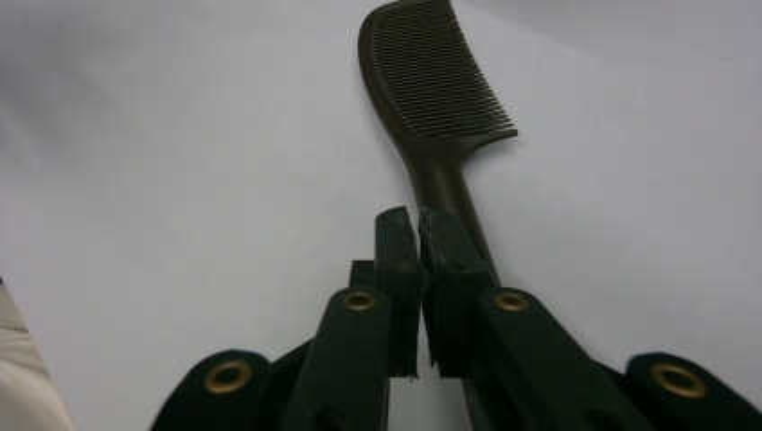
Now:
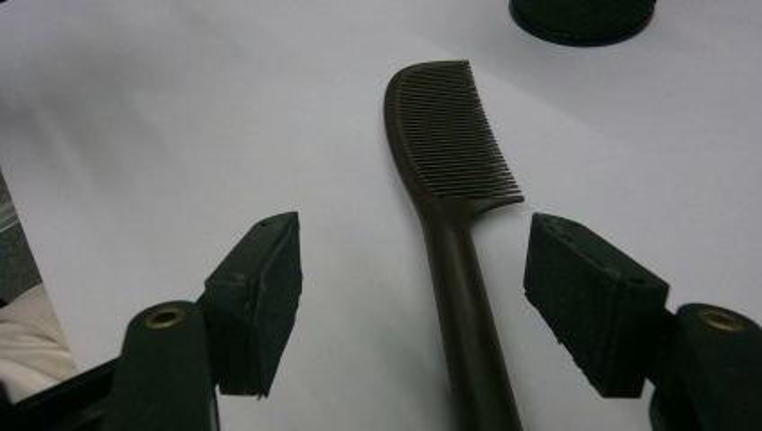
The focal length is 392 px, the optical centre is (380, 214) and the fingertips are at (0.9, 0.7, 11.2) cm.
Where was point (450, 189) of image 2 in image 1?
[435, 128]
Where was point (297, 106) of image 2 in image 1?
[265, 58]
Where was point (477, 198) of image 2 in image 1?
[466, 135]
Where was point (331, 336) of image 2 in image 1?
[316, 296]
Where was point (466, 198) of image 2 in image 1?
[454, 136]
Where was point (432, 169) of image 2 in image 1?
[415, 109]
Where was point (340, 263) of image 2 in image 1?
[322, 218]
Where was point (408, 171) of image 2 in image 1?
[389, 114]
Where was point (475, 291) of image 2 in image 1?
[471, 232]
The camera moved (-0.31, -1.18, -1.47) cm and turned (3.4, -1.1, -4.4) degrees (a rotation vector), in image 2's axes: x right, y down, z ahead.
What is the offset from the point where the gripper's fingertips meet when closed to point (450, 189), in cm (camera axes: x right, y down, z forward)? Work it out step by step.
Same point in image 1: (435, 128)
Lens distortion: small
Corrected for the turn = (435, 128) rotated by (-3.4, 1.1, 4.4) degrees = (448, 157)
Disparity in y = 157 - 189 = -32 px
Pixels from centre = 157 - 214 = -57 px
Depth = (focal length × move down - pixels from centre × move ahead) / disparity = (392 × (-1.18) - (-57) × (-1.47)) / (-32) = (-462.56 - 83.79) / (-32) = -546.35 / (-32) = 17.1 cm
Right of the camera = (x - centre x) × depth / focal length = (450 - 380) × 17.1 / 392 = 3.1 cm
Down from the camera = (y - centre y) × depth / focal length = (189 - 214) × 17.1 / 392 = -1.1 cm
From the fingertips = (right, down, depth) - fingertips = (3.1, -1.1, 17.1) - (0.9, 0.7, 11.2) = (2.2, -1.8, 5.9) cm
Between the fingers? no
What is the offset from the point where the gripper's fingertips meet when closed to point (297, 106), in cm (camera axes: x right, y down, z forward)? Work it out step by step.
Same point in image 1: (265, 58)
Lens distortion: small
Corrected for the turn = (265, 58) rotated by (-3.4, 1.1, 4.4) degrees = (287, 77)
Disparity in y = 77 - 106 = -29 px
Pixels from centre = 77 - 214 = -137 px
Depth = (focal length × move down - pixels from centre × move ahead) / disparity = (392 × (-1.18) - (-137) × (-1.47)) / (-29) = (-462.56 - 201.39) / (-29) = -663.95 / (-29) = 22.9 cm
Right of the camera = (x - centre x) × depth / focal length = (297 - 380) × 22.9 / 392 = -4.8 cm
Down from the camera = (y - centre y) × depth / focal length = (106 - 214) × 22.9 / 392 = -6.3 cm
From the fingertips = (right, down, depth) - fingertips = (-4.8, -6.3, 22.9) - (0.9, 0.7, 11.2) = (-5.7, -7.0, 11.7) cm
Between the fingers? no
